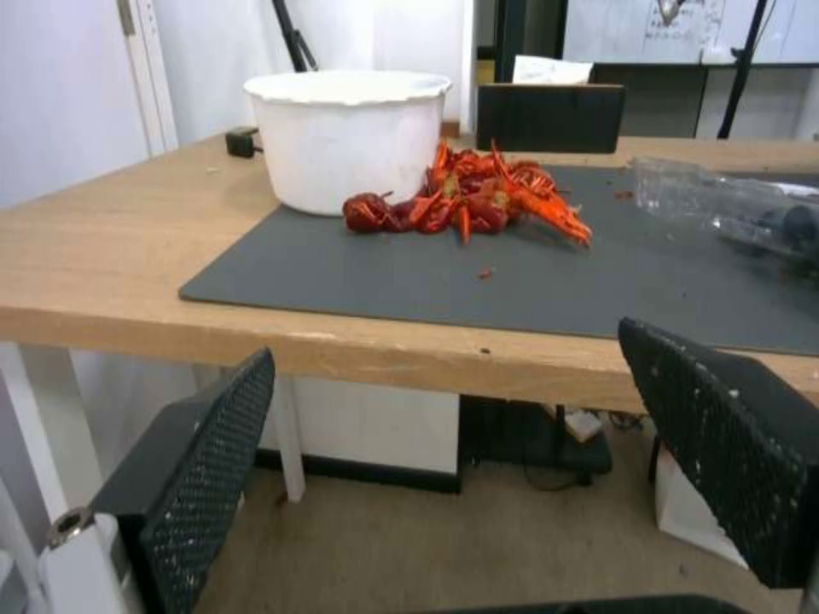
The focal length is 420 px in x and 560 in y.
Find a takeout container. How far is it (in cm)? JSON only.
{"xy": [345, 133], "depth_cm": 39.2}
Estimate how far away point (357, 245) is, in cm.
37.9
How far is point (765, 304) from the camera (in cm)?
29.1
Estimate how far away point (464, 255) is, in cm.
36.0
